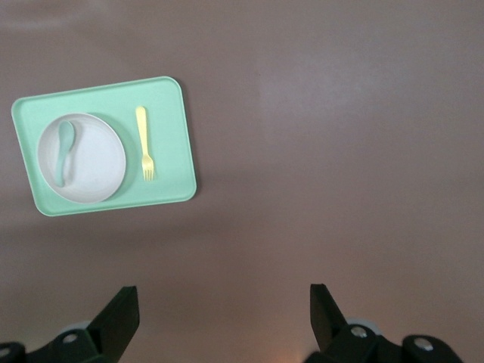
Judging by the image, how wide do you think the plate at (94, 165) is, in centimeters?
19.4 centimeters
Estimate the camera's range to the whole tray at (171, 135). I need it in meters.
0.628 meters
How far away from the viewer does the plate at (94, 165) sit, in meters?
0.647 meters
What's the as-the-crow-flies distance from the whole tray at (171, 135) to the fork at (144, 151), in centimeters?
7.0 centimeters
